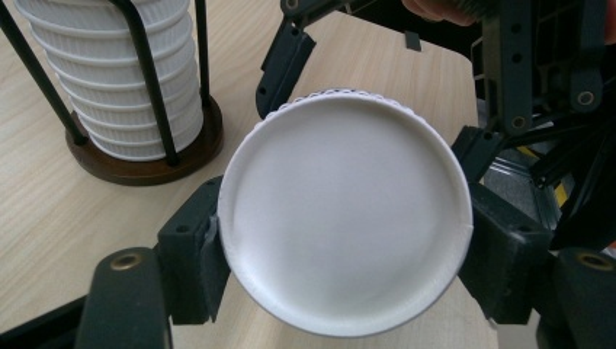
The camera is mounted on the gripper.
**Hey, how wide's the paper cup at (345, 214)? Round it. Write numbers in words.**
Six centimetres

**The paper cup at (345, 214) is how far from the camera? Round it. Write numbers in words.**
Eight centimetres

